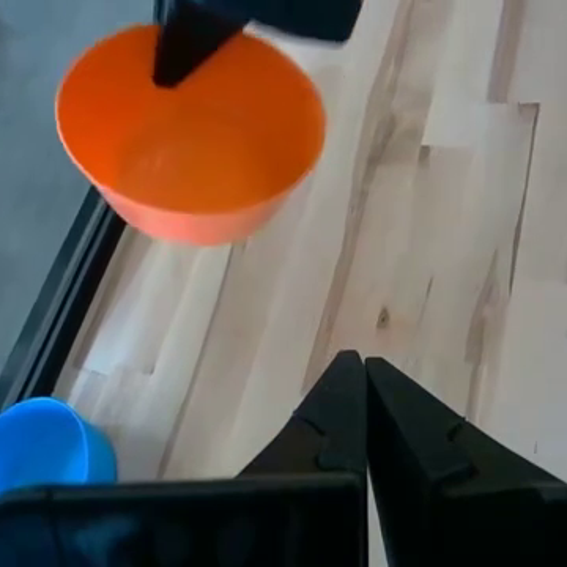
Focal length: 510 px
hand-frame displacement to the orange bowl at (194,151):
left: 80 millimeters, then up: 31 millimeters, then forward: 189 millimeters
hand-frame displacement to the blue bowl at (40,448):
left: 240 millimeters, then down: 206 millimeters, then forward: 244 millimeters
